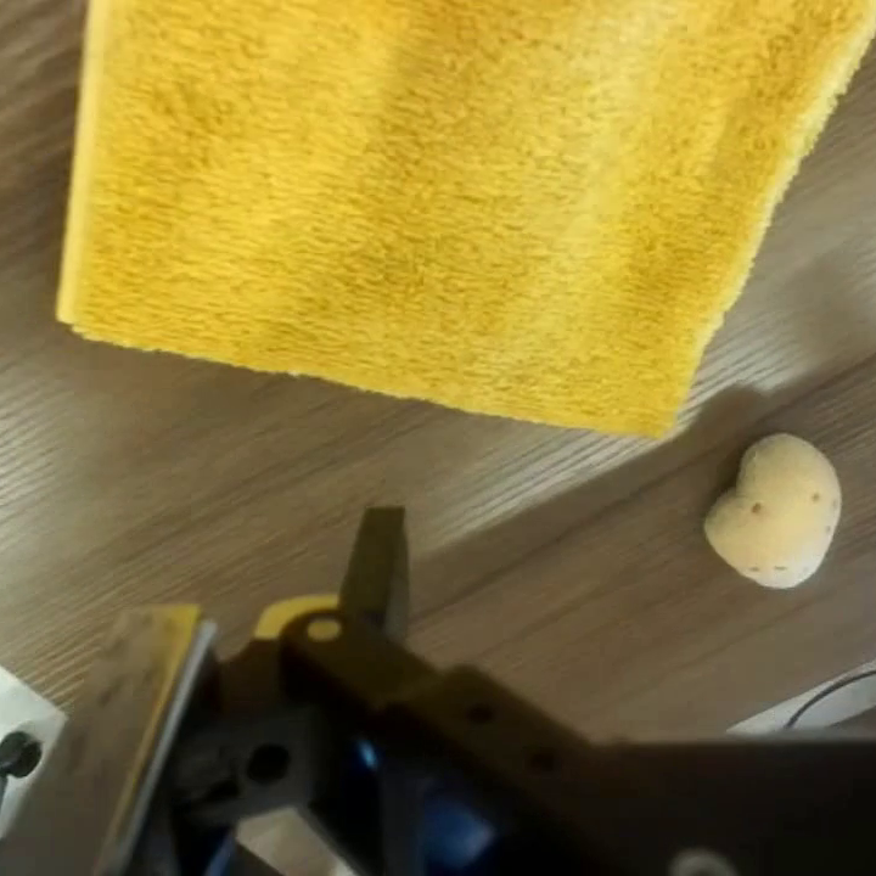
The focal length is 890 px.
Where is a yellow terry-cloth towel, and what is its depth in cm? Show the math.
Location: (424, 198)
Endpoints: (69, 217), (768, 217)
Apparent size = 768 - 69 = 699 px
Physical size ≈ 19.2 cm
Distance from the camera = focal length × physical size / apparent size = 890 × 19.2 / 699 = 24.4 cm
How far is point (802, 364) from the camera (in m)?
0.300
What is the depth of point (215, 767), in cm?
10.1
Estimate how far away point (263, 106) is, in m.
0.224
